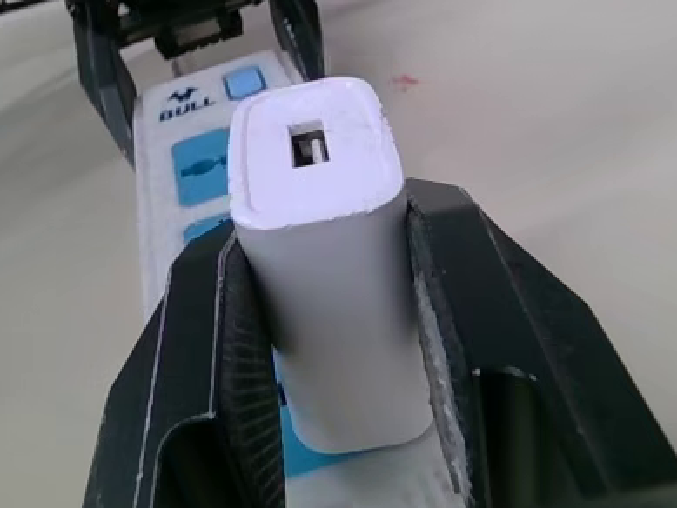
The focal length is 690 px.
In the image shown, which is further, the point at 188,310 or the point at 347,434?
the point at 347,434

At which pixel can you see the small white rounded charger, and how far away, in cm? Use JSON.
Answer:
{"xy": [324, 274], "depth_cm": 8.6}

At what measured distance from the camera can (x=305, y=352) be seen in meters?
0.094

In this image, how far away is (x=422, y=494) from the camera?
4.16 inches

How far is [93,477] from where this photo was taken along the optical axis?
6.1 cm

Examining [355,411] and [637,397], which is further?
[355,411]

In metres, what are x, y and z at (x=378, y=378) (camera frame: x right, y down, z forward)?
(0.005, 0.017, 0.098)

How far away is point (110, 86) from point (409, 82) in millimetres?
109

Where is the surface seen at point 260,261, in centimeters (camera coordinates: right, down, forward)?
(-1.0, 0.1, 8.6)

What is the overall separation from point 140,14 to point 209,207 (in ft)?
0.412

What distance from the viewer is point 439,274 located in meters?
0.072

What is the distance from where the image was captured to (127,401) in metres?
0.065

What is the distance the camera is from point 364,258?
8.6 centimetres

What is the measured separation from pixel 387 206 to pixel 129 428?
0.039 metres

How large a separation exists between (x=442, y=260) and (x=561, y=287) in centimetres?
1.2

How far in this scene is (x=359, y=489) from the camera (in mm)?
107

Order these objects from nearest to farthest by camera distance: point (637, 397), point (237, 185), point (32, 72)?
1. point (637, 397)
2. point (237, 185)
3. point (32, 72)

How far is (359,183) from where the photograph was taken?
86 millimetres
